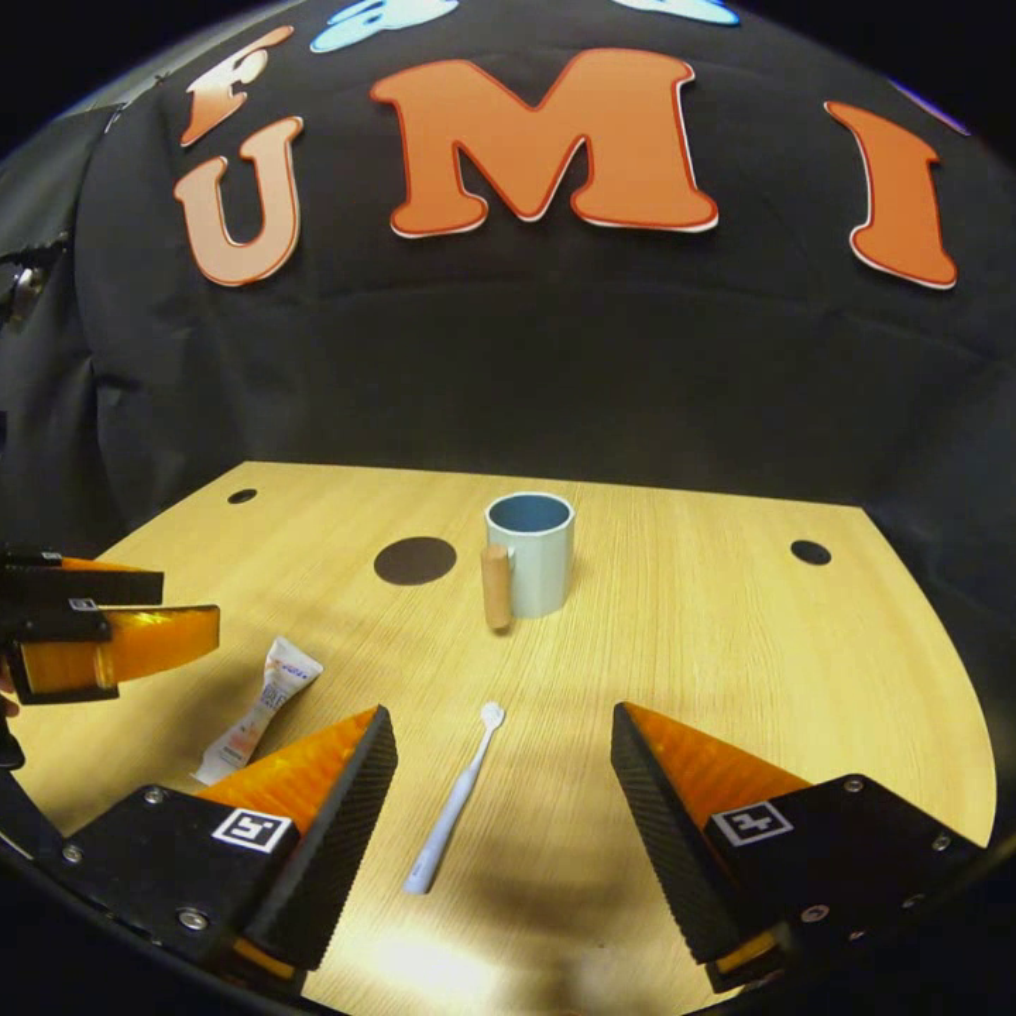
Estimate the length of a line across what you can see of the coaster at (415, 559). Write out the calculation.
Actual size ≈ 8.6 cm
Edges: (374, 561), (456, 561)
Size in pixels = 456 − 374 = 82 px
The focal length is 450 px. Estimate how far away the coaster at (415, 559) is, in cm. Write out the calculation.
Distance from the camera = focal length × actual size ÷ size in pixels = 450 × 8.6 ÷ 82 = 47.2 cm
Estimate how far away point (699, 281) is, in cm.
37.8
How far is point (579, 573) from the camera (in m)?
0.422
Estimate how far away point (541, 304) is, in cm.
45.1
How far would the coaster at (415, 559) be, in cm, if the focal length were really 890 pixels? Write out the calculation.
Distance from the camera = focal length × actual size ÷ size in pixels = 890 × 8.6 ÷ 82 = 93.3 cm
